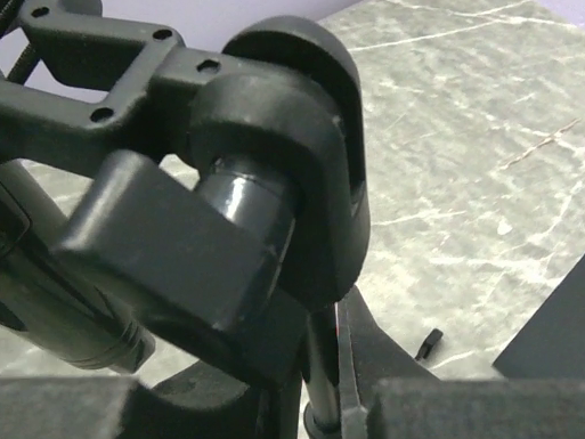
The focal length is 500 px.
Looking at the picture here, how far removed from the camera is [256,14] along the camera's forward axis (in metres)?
0.574

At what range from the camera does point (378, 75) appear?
516 mm

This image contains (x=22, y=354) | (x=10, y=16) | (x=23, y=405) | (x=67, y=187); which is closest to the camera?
(x=23, y=405)

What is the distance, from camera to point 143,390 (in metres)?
0.040

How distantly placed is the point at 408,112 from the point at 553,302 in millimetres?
269

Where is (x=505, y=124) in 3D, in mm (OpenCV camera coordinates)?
(204, -91, 458)

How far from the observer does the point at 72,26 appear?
11.0 cm

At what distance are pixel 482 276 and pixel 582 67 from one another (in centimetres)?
28.5

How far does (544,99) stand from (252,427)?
50.4 centimetres

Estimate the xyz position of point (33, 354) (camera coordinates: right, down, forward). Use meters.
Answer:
(-0.188, 0.099, 0.376)

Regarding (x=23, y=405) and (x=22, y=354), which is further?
(x=22, y=354)

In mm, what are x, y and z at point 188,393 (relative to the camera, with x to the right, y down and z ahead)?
(-15, 25, 71)

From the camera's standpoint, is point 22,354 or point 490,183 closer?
point 22,354

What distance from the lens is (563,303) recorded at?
25.4cm

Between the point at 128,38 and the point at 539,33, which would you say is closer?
the point at 128,38

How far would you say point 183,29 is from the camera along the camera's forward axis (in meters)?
0.539

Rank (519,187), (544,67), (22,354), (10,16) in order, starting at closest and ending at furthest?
(10,16), (22,354), (519,187), (544,67)

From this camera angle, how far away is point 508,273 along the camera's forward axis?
1.214ft

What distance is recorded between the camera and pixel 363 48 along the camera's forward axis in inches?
21.38

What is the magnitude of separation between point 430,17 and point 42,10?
1.741 feet

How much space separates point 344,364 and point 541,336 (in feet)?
0.764

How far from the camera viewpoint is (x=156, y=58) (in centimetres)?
9.5

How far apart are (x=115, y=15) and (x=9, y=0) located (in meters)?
0.306
